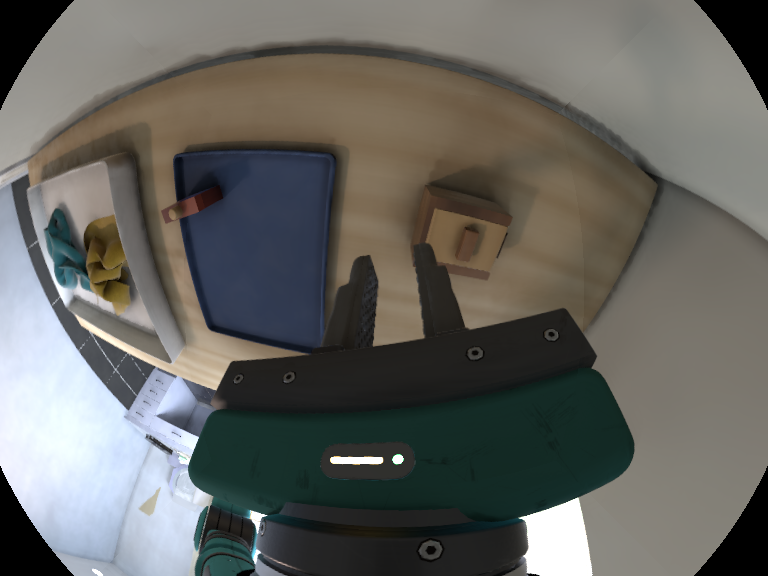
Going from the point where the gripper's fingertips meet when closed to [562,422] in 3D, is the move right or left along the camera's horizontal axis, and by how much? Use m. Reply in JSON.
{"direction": "right", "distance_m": 0.027}

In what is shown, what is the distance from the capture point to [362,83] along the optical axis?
0.167 m

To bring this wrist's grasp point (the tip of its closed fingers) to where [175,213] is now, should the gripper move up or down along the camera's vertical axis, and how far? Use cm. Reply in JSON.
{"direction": "up", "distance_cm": 5.5}

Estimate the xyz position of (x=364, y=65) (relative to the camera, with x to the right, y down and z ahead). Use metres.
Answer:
(-0.016, -0.188, 0.157)

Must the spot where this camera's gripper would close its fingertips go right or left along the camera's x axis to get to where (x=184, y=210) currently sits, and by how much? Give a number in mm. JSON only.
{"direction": "left", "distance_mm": 198}

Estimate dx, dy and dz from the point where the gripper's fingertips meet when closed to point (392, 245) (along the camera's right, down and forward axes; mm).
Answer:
(2, -29, 104)

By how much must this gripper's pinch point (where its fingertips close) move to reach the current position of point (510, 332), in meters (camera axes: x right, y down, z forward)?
(0.026, 0.026, -0.093)

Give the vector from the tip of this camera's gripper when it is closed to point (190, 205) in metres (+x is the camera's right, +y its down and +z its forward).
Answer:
(-0.188, -0.063, 0.030)

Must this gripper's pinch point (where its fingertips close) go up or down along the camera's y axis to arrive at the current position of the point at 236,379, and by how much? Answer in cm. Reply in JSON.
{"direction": "down", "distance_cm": 4.4}

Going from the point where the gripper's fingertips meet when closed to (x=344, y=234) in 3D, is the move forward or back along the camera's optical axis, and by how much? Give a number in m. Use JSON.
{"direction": "forward", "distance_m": 0.098}

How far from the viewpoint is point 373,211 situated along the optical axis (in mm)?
236

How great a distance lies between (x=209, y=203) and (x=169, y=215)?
4.4 centimetres

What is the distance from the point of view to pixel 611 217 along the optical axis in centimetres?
21.5

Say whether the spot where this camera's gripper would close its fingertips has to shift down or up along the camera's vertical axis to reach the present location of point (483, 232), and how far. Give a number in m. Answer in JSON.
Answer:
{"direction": "up", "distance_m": 0.031}

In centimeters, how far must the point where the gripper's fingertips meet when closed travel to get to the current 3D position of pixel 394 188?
10.4

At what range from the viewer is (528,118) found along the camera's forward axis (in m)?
0.172

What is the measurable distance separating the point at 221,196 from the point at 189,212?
0.141 feet

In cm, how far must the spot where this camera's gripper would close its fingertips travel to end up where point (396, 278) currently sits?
12.6

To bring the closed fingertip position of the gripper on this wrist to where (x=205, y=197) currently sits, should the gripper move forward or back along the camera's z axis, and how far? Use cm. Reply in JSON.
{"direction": "forward", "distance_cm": 4.2}
